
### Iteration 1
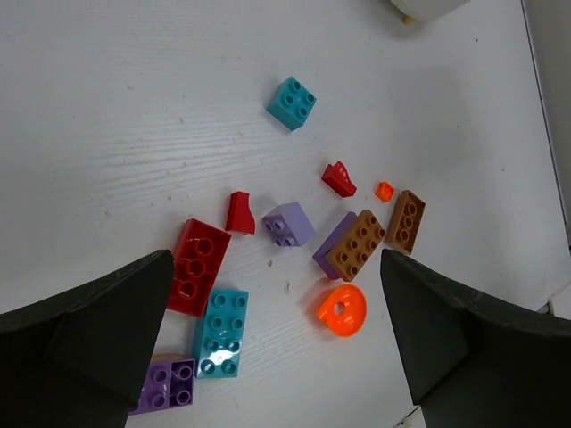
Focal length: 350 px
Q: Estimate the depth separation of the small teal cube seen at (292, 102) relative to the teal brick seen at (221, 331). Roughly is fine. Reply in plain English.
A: The small teal cube seen at (292, 102) is farther by 0.04 m.

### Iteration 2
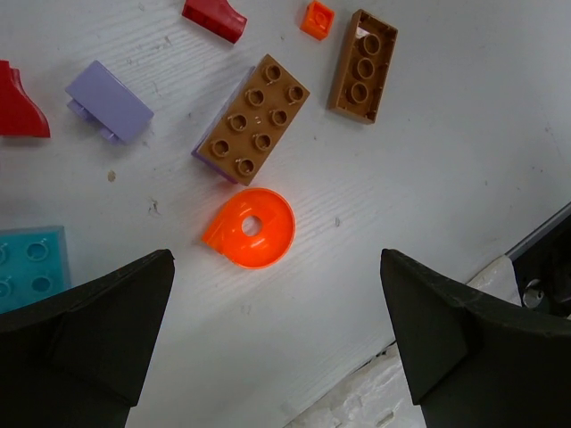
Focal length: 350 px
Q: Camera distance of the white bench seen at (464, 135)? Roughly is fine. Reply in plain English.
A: Somewhere near 0.28 m.
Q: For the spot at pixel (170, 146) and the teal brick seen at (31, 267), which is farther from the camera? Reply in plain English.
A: The spot at pixel (170, 146).
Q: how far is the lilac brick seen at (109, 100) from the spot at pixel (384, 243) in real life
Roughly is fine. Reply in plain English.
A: Roughly 0.20 m in a straight line.
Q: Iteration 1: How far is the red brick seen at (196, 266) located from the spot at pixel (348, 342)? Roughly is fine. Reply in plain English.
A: I'd say 0.17 m.
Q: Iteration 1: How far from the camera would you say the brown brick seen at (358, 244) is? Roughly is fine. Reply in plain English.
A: 0.31 m or so.

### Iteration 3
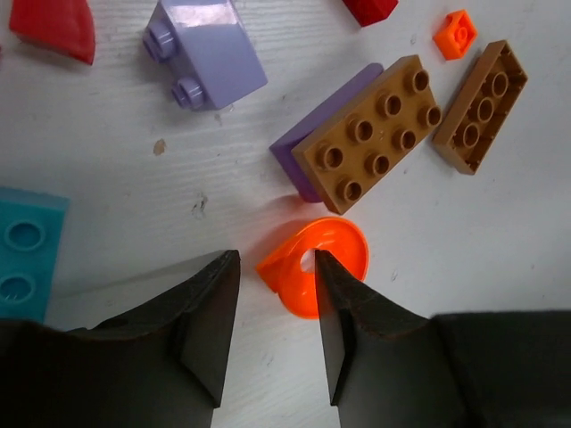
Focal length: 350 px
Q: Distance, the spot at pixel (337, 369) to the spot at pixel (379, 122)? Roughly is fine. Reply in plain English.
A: About 0.09 m apart.
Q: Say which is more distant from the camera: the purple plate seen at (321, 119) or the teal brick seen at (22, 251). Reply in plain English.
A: That would be the purple plate.
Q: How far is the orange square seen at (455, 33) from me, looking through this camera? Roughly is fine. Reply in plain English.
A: 0.17 m or so.

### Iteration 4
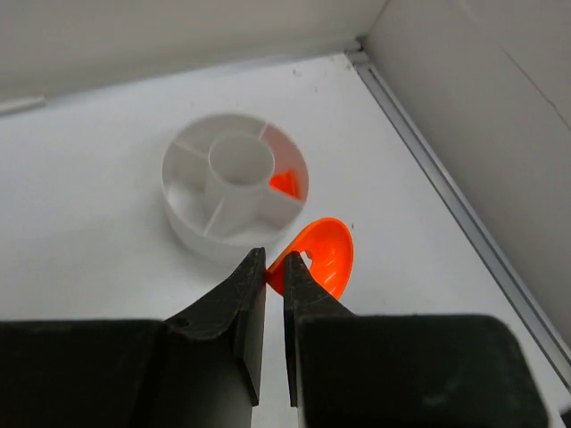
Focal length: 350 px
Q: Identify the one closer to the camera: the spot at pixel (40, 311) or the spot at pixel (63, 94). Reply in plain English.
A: The nearer one is the spot at pixel (40, 311).
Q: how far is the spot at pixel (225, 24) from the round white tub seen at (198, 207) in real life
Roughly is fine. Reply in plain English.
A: About 0.28 m.
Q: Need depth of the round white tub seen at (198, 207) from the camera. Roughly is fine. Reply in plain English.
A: I'd estimate 0.38 m.
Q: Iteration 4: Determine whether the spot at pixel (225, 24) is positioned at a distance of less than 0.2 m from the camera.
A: no
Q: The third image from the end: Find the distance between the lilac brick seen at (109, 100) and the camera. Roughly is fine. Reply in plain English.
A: I'd say 0.15 m.
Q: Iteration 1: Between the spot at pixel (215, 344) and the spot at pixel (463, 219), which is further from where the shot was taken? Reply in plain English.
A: The spot at pixel (463, 219), I'd say.
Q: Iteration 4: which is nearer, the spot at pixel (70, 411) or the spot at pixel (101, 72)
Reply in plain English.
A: Pretty sure it's the spot at pixel (70, 411).
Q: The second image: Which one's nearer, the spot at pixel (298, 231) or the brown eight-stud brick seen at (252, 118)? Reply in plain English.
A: The brown eight-stud brick seen at (252, 118) is closer.
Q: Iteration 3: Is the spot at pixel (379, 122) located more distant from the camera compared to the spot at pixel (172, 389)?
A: yes
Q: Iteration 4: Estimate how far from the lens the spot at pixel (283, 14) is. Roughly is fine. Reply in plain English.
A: About 0.52 m from the camera.
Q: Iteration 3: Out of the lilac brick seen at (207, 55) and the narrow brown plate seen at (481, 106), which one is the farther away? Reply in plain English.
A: The narrow brown plate is the farther one.
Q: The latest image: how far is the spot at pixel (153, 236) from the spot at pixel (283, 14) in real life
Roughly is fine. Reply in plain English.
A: Somewhere around 0.38 m.
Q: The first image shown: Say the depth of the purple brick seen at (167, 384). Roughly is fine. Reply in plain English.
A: The camera is 0.23 m from the purple brick seen at (167, 384).
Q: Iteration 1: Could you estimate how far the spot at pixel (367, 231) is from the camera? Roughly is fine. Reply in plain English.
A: It's about 0.32 m away.
